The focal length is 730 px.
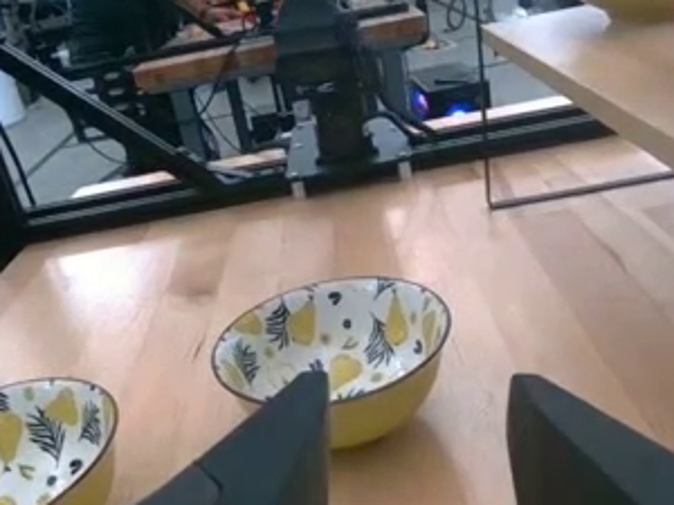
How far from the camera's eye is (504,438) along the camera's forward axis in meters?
0.350

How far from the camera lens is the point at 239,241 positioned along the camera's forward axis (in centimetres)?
67.3

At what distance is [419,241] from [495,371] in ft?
0.659

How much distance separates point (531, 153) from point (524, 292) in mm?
286

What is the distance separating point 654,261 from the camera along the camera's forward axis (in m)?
0.480

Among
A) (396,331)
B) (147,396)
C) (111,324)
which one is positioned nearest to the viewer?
(396,331)

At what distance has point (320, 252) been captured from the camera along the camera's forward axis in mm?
611

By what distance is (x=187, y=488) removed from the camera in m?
0.069

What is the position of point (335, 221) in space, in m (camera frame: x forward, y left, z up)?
(0.670, 0.000, 0.027)

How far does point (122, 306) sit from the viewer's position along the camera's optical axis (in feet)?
1.935

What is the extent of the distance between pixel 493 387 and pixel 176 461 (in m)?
0.175

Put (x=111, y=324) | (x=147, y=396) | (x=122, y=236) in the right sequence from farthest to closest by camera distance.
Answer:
(x=122, y=236)
(x=111, y=324)
(x=147, y=396)

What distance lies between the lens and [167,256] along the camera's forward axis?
674 millimetres

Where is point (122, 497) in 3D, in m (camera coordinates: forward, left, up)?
(0.367, 0.109, -0.125)

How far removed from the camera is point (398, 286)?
0.400 meters

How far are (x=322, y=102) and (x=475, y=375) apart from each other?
40.0 cm

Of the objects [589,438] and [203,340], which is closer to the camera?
[589,438]

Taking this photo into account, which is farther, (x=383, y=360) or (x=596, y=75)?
(x=383, y=360)

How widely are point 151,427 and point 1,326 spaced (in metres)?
0.254

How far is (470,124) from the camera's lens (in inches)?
31.01

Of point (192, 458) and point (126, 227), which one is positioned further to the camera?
point (126, 227)

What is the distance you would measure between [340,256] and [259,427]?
0.508m

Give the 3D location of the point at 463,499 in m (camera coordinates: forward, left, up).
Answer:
(0.319, -0.057, -0.111)
